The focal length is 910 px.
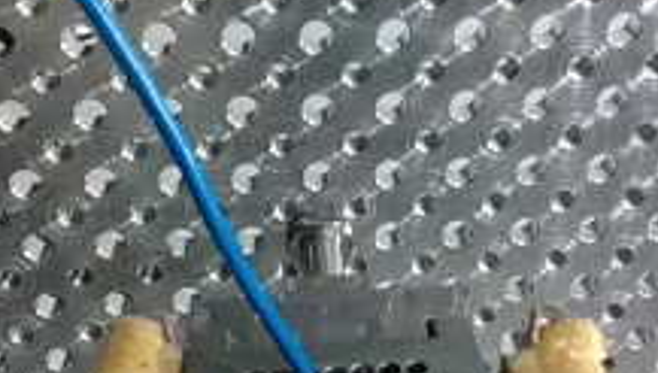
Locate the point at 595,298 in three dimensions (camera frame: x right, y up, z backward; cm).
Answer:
(8.1, -3.4, -27.7)

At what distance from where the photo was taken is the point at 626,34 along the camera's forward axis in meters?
0.238

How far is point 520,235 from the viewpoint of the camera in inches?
10.48

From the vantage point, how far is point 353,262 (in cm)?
26.6

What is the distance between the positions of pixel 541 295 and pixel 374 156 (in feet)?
0.231

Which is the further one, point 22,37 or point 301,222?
point 301,222

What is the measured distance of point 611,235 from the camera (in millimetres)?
266

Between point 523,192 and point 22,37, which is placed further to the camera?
point 523,192

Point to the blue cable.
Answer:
(156, 119)

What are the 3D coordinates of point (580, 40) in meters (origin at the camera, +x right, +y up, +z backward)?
(0.066, 0.038, -0.239)

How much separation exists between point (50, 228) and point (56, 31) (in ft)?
0.188

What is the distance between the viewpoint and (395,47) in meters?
0.237

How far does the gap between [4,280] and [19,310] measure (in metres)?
0.011

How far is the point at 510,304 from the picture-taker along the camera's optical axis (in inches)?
10.85

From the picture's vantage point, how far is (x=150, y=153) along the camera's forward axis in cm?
24.7

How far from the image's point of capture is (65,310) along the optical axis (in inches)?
10.61

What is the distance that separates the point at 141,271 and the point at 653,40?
155mm
